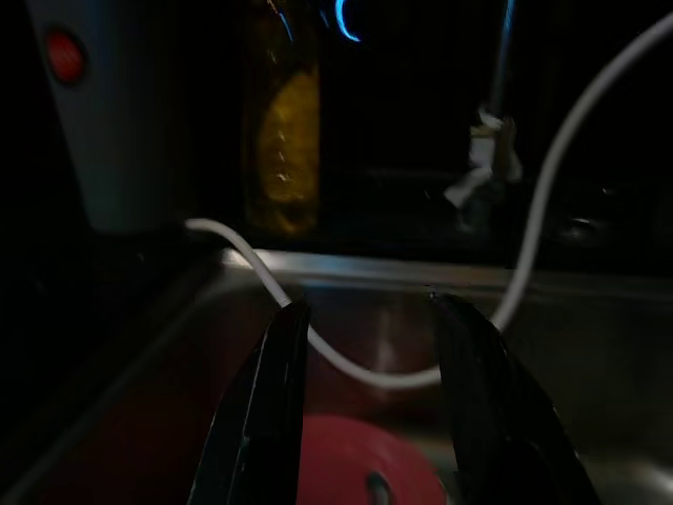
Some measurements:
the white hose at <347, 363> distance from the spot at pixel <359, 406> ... 7cm
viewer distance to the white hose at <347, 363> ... 38cm
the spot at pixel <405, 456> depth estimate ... 39cm
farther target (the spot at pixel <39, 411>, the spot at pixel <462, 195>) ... the spot at pixel <462, 195>
